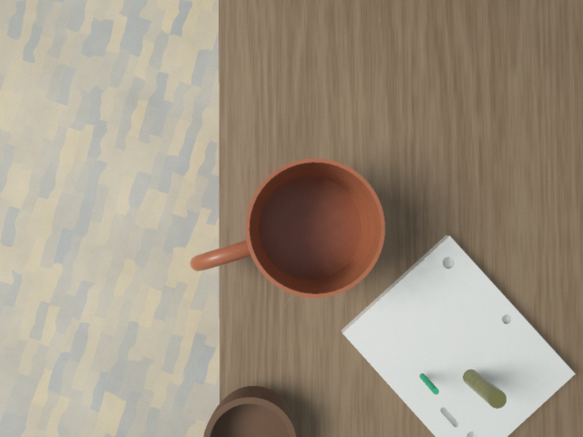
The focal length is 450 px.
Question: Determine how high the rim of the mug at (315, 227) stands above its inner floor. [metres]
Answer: 0.070

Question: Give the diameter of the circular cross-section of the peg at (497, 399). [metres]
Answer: 0.011

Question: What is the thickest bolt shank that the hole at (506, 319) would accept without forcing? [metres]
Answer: 0.007

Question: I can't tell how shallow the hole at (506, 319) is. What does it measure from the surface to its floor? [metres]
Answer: 0.006

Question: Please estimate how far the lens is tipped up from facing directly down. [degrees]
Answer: 1

